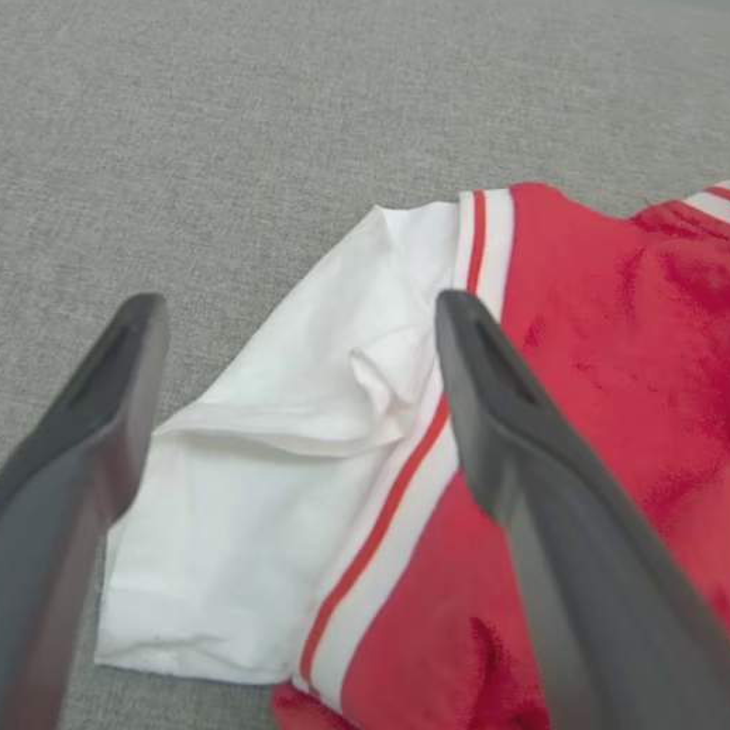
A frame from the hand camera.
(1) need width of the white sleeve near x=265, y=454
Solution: 4.8 cm
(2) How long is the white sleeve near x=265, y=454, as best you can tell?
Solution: 14.1 cm
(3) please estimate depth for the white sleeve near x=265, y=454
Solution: 17.3 cm
